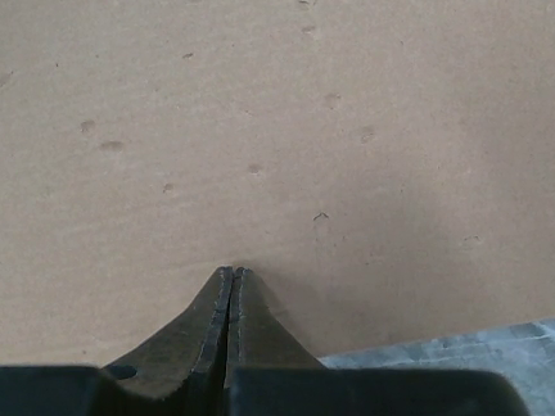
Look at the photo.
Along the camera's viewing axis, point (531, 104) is 141 mm out.
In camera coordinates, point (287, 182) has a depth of 147 mm.
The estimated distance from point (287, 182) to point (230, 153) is 18 mm.
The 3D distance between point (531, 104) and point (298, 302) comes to 85 mm.
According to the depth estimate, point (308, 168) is 146 mm from the camera.
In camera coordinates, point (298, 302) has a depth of 151 mm.
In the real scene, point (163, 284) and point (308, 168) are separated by 56 mm, point to point.
